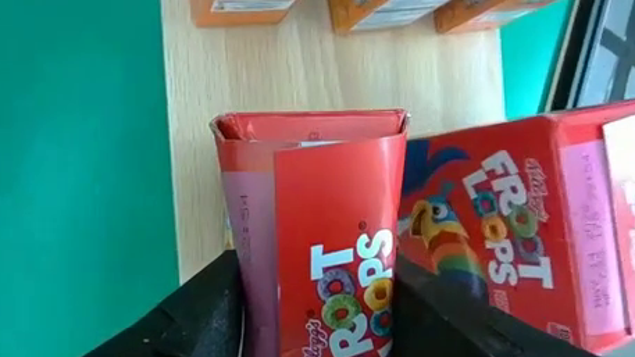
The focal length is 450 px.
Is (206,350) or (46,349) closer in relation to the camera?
(206,350)

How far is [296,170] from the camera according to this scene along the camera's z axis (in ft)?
0.26

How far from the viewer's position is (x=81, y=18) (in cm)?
32.3

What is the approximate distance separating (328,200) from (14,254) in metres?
0.31

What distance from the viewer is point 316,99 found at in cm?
23.4

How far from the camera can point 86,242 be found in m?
0.32

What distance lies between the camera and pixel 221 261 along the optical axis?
96 mm

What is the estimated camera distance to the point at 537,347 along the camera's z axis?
6.4 cm

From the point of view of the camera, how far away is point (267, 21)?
0.22m

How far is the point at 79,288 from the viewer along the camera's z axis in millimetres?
312

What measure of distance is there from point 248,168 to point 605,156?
106 millimetres

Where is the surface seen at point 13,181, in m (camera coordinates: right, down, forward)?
(-0.214, 0.002, 0.299)

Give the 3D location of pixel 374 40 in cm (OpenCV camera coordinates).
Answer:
(3.0, -7.3, 24.8)

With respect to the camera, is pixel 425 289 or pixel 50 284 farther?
pixel 50 284

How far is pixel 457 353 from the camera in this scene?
0.229ft

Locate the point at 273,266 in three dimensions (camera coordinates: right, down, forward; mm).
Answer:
(-8, 16, 82)

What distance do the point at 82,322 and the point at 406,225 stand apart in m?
0.25

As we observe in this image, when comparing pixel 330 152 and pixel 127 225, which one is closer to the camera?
pixel 330 152

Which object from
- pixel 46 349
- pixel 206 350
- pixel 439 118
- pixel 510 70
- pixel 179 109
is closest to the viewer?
pixel 206 350

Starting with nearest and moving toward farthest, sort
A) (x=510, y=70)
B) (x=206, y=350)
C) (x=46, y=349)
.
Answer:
(x=206, y=350), (x=46, y=349), (x=510, y=70)

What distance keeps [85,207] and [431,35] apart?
259 millimetres

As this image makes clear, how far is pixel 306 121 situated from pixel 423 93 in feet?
0.61

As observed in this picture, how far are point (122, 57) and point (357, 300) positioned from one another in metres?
0.31
